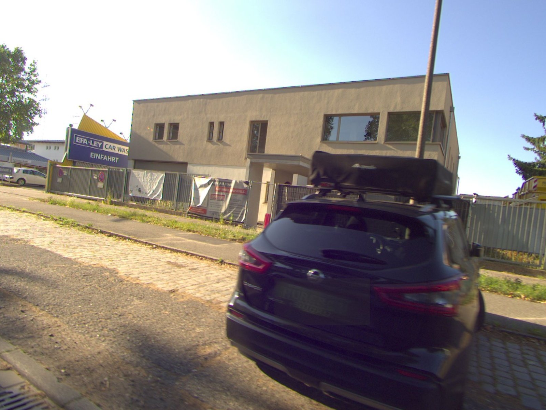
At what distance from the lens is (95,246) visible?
7905 mm

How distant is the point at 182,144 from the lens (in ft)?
77.6

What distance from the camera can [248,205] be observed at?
14.6m

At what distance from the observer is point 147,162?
2589cm

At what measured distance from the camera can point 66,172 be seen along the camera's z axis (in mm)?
23116

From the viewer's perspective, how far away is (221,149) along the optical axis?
71.8ft

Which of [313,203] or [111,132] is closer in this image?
[313,203]

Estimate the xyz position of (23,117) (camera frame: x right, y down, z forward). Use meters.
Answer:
(-28.05, -9.50, 37.59)

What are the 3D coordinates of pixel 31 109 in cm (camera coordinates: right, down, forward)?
(-2640, -1004, 3655)

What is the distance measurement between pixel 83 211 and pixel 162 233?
5.60 m

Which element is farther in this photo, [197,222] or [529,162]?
[529,162]

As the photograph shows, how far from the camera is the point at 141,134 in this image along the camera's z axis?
26.0 m

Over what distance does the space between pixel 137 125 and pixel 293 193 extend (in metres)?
18.0

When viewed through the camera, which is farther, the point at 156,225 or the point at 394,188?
the point at 156,225

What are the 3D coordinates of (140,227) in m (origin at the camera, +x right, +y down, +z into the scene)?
(-4.39, 0.70, 11.03)

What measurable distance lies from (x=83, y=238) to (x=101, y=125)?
2196cm

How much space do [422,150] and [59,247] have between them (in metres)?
8.48

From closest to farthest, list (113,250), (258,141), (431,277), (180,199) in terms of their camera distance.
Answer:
(431,277) → (113,250) → (180,199) → (258,141)

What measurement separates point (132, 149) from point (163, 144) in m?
3.54

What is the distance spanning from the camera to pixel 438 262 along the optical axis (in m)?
2.10

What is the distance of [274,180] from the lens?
16.5 meters

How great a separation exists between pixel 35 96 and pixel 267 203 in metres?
37.6

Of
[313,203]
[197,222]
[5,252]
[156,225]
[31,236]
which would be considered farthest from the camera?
[197,222]
